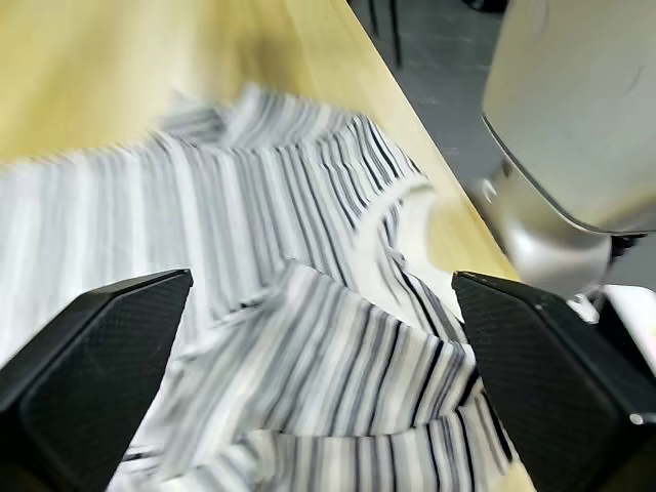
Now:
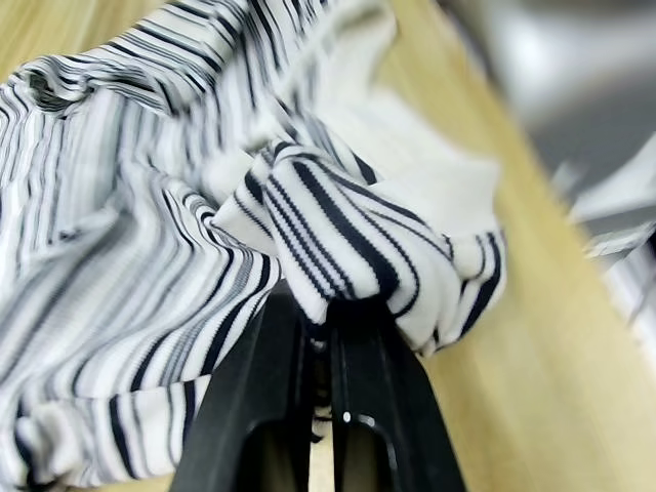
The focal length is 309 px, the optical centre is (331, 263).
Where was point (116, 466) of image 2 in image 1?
out of view
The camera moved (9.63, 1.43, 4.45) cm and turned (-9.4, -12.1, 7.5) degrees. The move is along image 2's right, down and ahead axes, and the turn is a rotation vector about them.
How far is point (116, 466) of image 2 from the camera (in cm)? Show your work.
Same point in image 1: out of view, so can't triangulate
Estimated depth: about 10.2 cm
